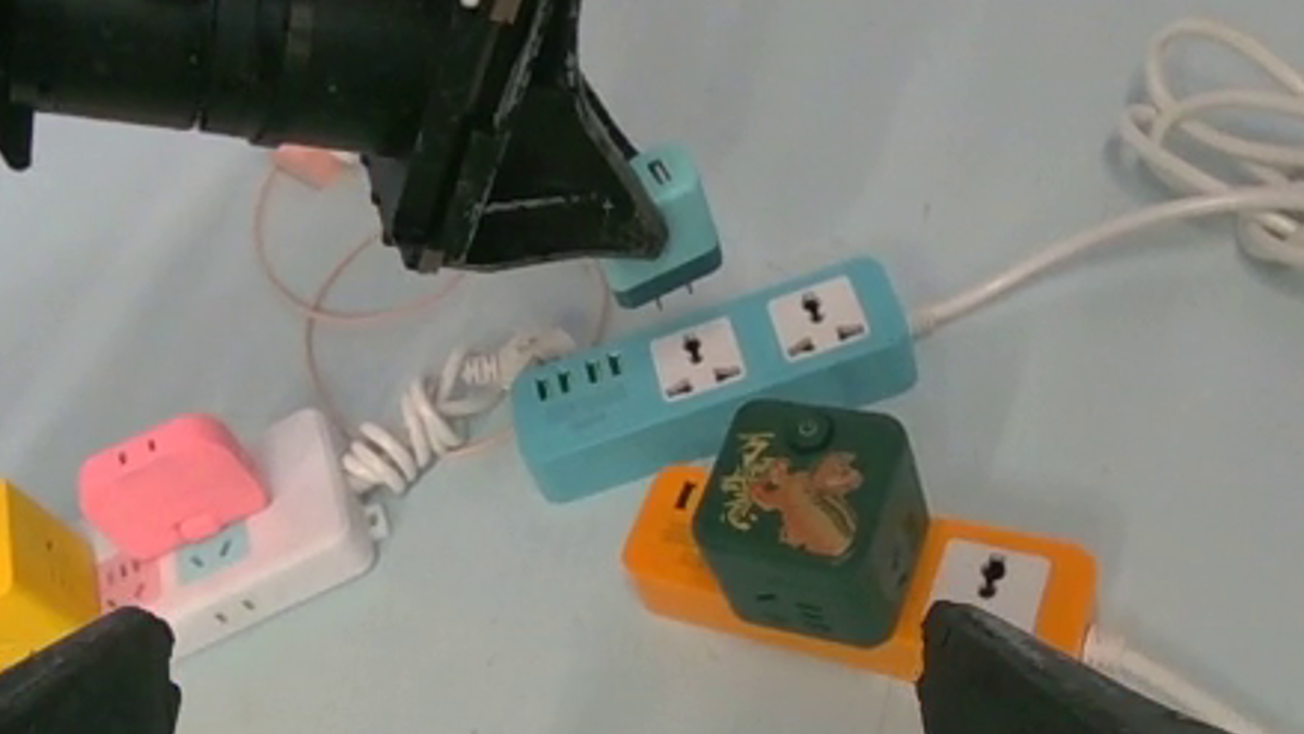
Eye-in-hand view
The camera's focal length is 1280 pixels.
Q1. In the camera image, the pink charger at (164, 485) is present on which side of the teal power strip at (619, 411): right or left?
A1. left

Q2. If the image is revealed gradually from the bottom up, which of the white power strip at (298, 551) or the teal power strip at (619, 411) appears first?
A2. the white power strip

Q3. Looking from the camera, on which side of the white power strip at (298, 551) would you fail to find the teal power strip at (619, 411), left or right?
A3. left

Q4. Which way must the camera pan, left or right, for the pink charger to leave the frame without ever passing the middle?
A4. right

Q5. Dragging the white power strip at (298, 551) to the right in the image: away from the centre or toward the centre?
A5. toward the centre

